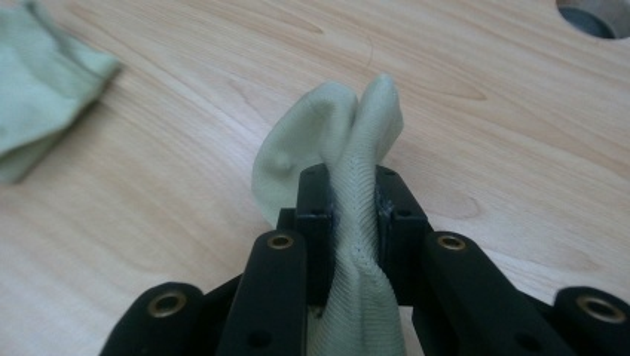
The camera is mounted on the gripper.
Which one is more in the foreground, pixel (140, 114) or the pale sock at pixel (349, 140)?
the pale sock at pixel (349, 140)
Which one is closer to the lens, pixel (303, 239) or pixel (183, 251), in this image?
pixel (303, 239)
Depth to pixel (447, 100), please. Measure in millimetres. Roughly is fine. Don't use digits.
one hundred seventy-three millimetres
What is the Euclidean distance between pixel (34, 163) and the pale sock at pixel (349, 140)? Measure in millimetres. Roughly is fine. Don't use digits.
one hundred forty-nine millimetres
